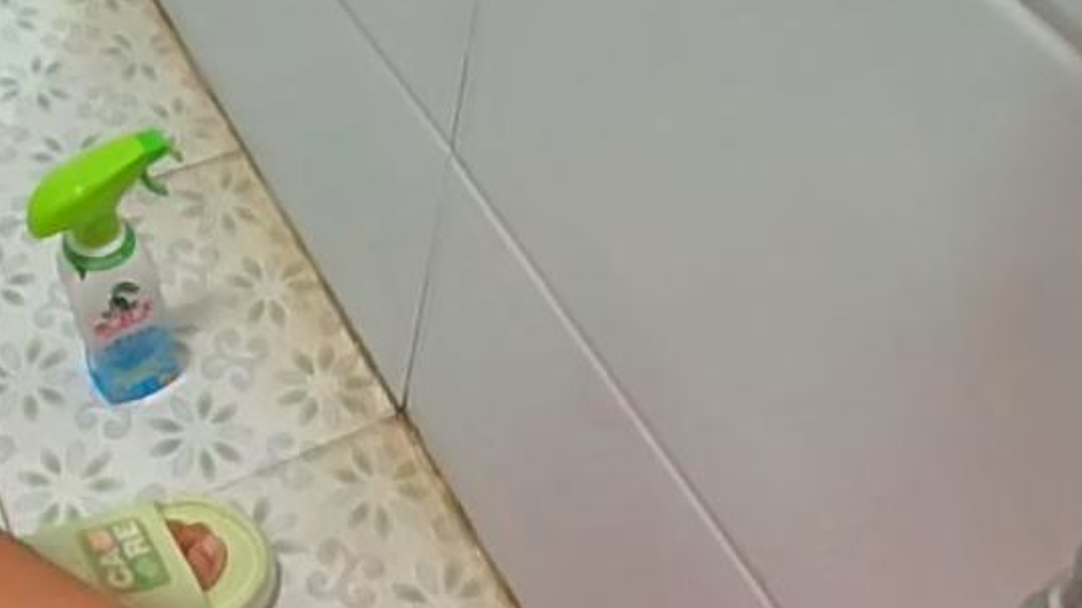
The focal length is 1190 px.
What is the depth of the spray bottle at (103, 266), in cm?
82.1
